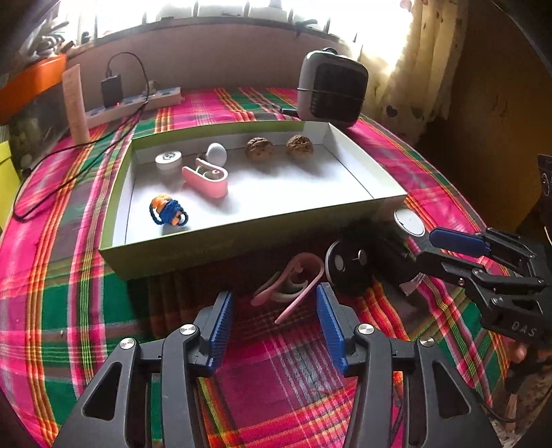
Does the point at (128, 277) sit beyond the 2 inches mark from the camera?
Yes
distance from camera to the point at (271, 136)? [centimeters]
23 centimeters
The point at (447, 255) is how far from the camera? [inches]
4 inches
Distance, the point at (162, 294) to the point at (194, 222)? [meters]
0.06 meters
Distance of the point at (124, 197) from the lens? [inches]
6 inches
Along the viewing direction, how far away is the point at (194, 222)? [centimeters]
16 centimeters
